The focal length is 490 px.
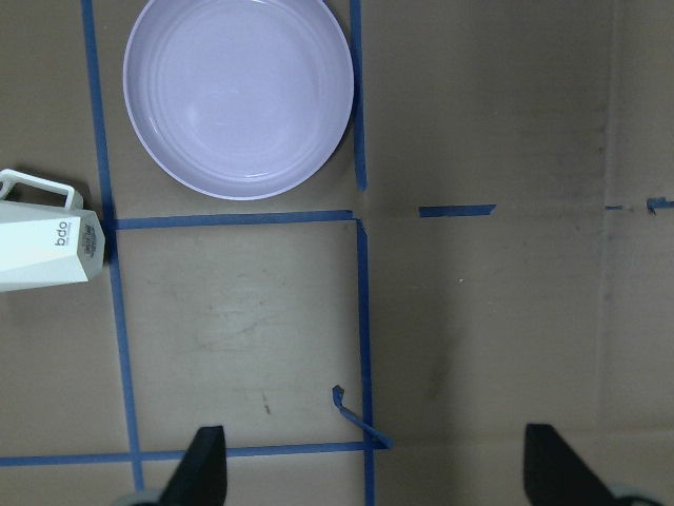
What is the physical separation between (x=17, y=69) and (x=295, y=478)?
0.480 m

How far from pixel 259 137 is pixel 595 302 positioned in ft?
1.211

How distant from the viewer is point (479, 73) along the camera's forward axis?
0.452 m

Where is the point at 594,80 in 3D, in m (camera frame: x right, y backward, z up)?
(0.237, -0.456, 0.161)

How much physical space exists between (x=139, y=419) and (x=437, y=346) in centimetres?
31.4

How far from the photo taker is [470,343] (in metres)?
0.494

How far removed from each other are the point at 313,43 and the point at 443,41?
0.120m

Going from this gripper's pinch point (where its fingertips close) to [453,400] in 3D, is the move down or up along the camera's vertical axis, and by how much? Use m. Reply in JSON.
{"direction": "down", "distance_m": 0.094}

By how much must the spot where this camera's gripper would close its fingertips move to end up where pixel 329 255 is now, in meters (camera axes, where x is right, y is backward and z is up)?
(-0.024, -0.316, 0.055)

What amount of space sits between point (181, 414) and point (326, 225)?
246 mm

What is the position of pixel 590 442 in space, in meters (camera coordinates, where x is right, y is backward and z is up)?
(0.264, -0.515, -0.202)

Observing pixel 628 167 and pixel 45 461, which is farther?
pixel 45 461

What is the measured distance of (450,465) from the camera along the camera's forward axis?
20.30 inches

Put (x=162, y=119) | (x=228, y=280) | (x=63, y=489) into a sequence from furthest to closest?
(x=63, y=489) → (x=228, y=280) → (x=162, y=119)

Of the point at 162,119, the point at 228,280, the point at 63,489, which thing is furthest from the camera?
the point at 63,489

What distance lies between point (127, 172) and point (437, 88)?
0.301 m

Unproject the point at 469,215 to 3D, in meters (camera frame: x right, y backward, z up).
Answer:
(0.124, -0.474, 0.036)

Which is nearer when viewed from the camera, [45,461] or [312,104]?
[312,104]

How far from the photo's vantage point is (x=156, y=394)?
49.5 centimetres

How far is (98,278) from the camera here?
47.5 centimetres

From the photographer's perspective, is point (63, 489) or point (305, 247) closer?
point (305, 247)

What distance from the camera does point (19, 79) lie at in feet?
1.454

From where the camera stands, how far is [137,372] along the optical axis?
491mm

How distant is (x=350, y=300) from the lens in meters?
0.484

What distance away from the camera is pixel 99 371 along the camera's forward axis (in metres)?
0.490

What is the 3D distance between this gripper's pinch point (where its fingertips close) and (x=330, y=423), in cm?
36.4

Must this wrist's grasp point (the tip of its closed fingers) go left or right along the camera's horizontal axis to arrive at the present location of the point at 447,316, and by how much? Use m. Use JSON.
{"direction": "right", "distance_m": 0.094}
